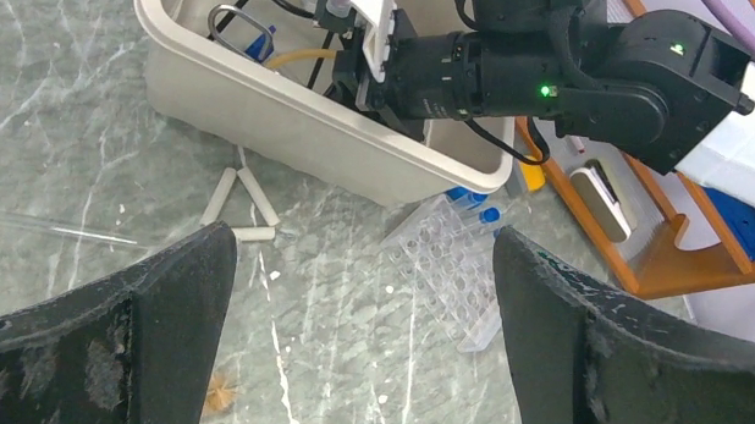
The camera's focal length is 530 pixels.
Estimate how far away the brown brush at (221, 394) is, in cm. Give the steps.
Actual span: about 2.6 cm
Edges: (216, 414), (226, 376)
Span in pixels = sqrt((226 - 216)^2 + (414 - 376)^2) = 39 px
Depth = focal length * actual span / span in pixels = 530 * 2.6 / 39 = 35.3 cm
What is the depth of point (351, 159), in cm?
41.6
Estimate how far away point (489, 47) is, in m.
0.32
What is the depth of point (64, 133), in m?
0.39
